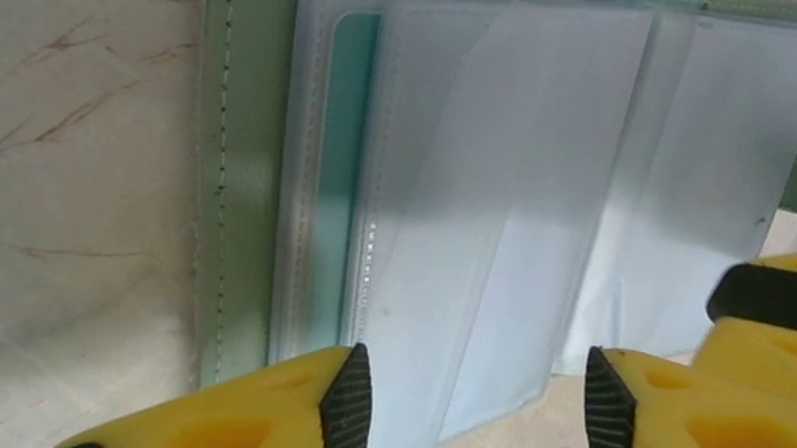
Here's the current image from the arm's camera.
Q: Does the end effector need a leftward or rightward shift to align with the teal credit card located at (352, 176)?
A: Left.
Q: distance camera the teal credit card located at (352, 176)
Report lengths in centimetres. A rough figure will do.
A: 9cm.
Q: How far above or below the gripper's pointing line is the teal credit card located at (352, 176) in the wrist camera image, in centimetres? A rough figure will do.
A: Up by 3cm.
